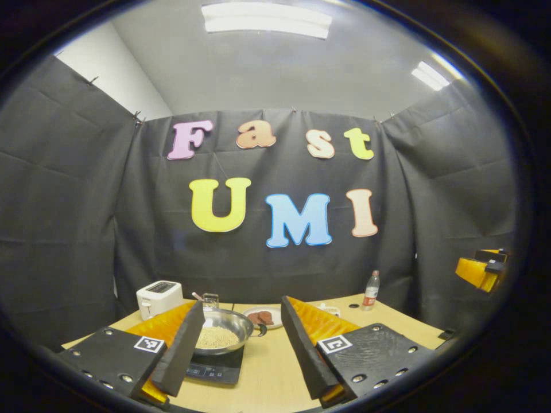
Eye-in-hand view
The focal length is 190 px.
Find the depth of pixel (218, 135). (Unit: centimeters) It's 108.1 centimeters away.
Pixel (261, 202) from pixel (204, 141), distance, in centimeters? Around 59.4 centimeters.
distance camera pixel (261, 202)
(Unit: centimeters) 101.7 centimeters or so.
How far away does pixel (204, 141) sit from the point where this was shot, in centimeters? It's about 106.0 centimeters away.
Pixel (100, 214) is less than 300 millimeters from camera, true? no
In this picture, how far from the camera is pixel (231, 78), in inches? Maybe 69.8 inches.
